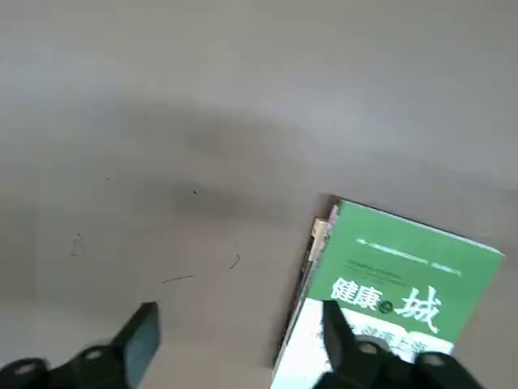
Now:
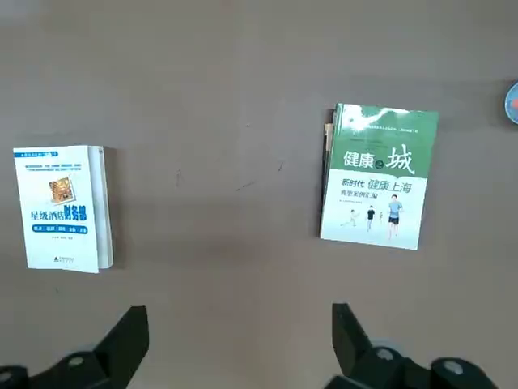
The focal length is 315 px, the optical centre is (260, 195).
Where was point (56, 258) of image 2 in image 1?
out of view
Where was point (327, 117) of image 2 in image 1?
[322, 210]
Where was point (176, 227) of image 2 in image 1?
[67, 313]
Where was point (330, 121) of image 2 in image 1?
[325, 217]
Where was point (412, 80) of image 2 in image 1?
[470, 180]
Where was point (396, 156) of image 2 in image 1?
[416, 302]
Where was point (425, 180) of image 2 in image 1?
[450, 345]
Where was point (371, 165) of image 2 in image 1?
[372, 306]
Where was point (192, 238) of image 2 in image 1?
[87, 333]
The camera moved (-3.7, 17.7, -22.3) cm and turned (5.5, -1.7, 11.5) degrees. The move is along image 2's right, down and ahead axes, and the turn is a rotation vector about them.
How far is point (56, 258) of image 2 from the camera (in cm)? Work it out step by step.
Match in image 1: out of view, so can't triangulate
Estimated depth ~ 59.9 cm
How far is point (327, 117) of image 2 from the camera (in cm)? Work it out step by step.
Match in image 1: (322, 210)
Lens distortion: small
Without the rotation = (322, 210) rotated by (-5.5, 1.7, -11.5) degrees = (337, 227)
Shift in y = 227 - 117 = 110 px
Pixels from centre = 227 - 195 = 32 px
Depth = (focal length * move down - pixels from centre * move ahead) / shift = (315 * 17.7 - 32 * (-22.3)) / 110 = (5575.5 - (-713.6)) / 110 = 6289.1 / 110 = 57.2 cm
